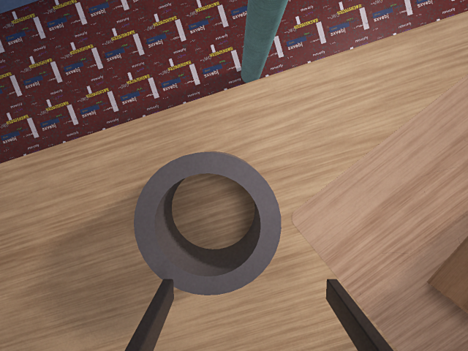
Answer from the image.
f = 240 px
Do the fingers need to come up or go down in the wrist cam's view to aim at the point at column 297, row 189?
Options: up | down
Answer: up
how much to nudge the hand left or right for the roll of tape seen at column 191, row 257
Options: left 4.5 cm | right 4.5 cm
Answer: left 4.5 cm
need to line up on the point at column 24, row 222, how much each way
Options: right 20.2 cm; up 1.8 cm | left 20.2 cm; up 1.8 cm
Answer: left 20.2 cm; up 1.8 cm
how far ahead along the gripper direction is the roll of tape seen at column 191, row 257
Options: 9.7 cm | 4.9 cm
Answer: 4.9 cm
